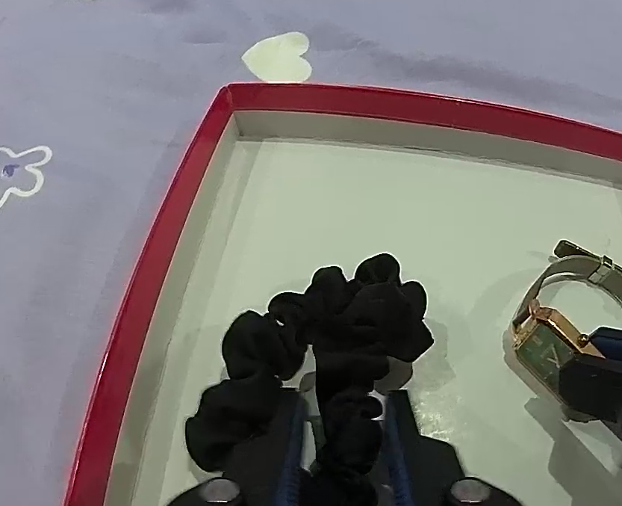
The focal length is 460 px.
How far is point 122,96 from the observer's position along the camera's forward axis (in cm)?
19.9

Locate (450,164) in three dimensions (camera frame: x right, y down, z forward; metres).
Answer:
(0.060, -0.039, 0.191)

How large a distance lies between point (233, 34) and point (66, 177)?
11.7 cm

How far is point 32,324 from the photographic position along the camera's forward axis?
5.49 inches

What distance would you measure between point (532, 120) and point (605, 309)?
8.5cm

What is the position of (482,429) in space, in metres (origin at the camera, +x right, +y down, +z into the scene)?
(0.053, 0.055, 0.129)

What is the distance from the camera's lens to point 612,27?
0.244 metres

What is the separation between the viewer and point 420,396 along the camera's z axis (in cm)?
13.6

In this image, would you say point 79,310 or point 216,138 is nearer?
point 79,310

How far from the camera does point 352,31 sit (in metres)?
0.229

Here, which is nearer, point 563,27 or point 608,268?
point 608,268

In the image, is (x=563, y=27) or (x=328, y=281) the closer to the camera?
(x=328, y=281)

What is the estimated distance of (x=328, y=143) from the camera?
0.196 m

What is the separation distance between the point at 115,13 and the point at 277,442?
0.247 meters

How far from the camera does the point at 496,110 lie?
0.176 metres

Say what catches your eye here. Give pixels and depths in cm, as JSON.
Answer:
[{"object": "red-rimmed box", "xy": [140, 274], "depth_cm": 13.4}, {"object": "lilac bedspread", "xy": [140, 20], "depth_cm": 22.4}, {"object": "black scrunchie", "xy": [342, 319], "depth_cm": 12.7}, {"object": "watch", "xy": [547, 338], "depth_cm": 12.7}]

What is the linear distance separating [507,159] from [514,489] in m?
0.137

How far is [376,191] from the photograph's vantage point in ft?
0.596
